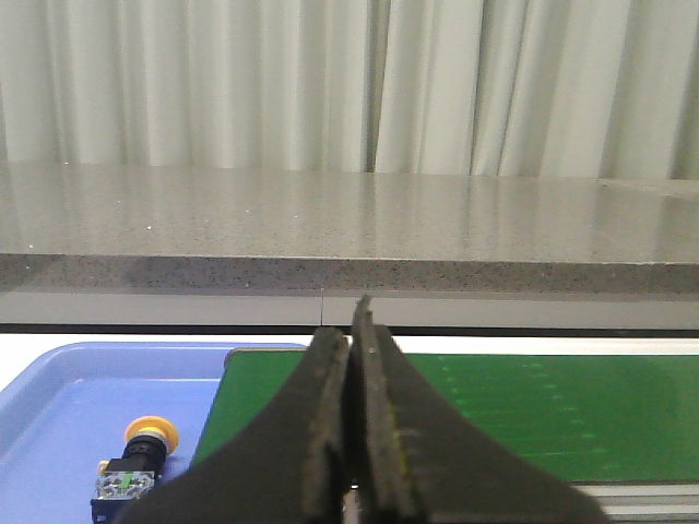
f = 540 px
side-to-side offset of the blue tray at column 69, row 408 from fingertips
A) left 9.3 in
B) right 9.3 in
A) left 9.3 in
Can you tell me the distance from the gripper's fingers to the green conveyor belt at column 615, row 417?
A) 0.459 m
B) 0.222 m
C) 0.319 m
C) 0.319 m
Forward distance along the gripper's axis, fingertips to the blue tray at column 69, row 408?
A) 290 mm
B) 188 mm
A) 290 mm
